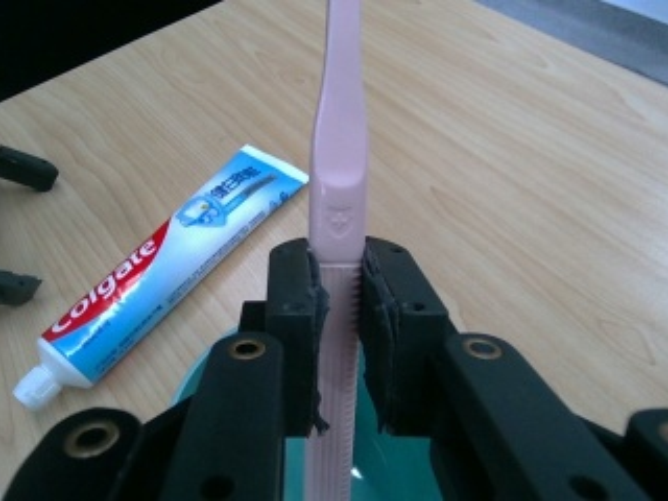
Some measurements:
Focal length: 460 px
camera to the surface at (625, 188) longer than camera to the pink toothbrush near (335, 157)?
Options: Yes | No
Yes
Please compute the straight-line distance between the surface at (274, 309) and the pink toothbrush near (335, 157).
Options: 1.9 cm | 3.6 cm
3.6 cm
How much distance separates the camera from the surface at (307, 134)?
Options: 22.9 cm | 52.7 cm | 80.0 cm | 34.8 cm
34.8 cm
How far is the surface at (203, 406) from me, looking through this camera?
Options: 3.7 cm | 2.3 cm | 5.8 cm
5.8 cm
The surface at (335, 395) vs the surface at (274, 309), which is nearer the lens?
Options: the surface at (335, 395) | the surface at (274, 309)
the surface at (274, 309)
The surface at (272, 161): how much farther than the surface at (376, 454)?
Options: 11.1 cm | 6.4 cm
11.1 cm
